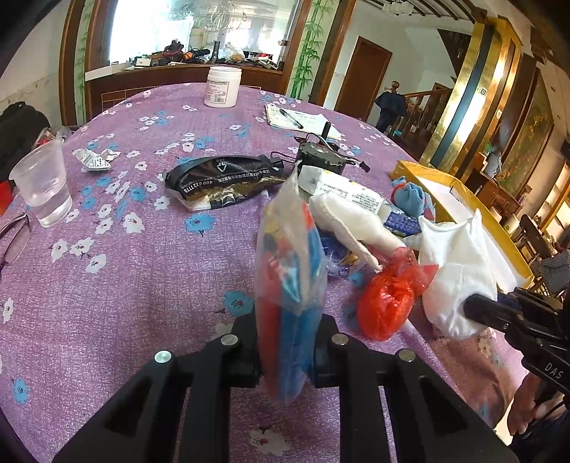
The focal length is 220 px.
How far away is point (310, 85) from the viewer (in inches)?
45.98

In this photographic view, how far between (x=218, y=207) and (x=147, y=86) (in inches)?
47.37

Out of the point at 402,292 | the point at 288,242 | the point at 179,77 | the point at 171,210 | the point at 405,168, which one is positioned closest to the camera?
the point at 288,242

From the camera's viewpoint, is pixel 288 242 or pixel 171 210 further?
pixel 171 210

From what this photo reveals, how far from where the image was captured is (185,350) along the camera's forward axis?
11.2cm

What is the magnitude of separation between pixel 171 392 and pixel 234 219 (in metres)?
0.164

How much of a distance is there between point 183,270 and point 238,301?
1.91 inches

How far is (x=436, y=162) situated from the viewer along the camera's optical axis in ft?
5.741

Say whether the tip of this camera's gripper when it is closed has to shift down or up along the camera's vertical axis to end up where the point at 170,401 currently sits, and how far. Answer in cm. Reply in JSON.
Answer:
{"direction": "down", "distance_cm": 1.8}

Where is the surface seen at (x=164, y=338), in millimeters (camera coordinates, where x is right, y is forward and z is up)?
(-75, 113, -62)

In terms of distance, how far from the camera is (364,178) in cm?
33.8

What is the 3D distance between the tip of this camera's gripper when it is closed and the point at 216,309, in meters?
0.047

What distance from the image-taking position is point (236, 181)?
20.7 centimetres

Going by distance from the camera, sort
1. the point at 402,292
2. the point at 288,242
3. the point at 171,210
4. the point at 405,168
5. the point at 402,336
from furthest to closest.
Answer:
the point at 405,168
the point at 171,210
the point at 402,336
the point at 402,292
the point at 288,242

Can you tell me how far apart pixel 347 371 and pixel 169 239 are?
0.164 metres

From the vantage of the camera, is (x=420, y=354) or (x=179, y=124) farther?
(x=179, y=124)

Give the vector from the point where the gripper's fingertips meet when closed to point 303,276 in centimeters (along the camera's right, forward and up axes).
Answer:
(0.5, -7.1, 2.5)

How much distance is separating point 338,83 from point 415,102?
1954mm

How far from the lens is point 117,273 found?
0.130m

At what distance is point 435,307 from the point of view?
5.06 inches

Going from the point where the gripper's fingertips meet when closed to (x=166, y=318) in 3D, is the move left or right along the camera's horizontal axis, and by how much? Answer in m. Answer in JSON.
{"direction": "left", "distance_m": 0.077}

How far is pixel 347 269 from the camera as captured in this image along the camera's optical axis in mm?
149

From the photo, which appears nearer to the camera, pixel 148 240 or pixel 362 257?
pixel 362 257

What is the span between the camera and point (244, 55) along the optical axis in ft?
3.000

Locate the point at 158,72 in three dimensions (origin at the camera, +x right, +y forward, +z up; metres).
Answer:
(-0.667, 0.755, 0.888)

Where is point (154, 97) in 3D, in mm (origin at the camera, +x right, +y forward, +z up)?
(-354, 423, 386)

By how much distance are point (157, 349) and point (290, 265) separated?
0.110 metres
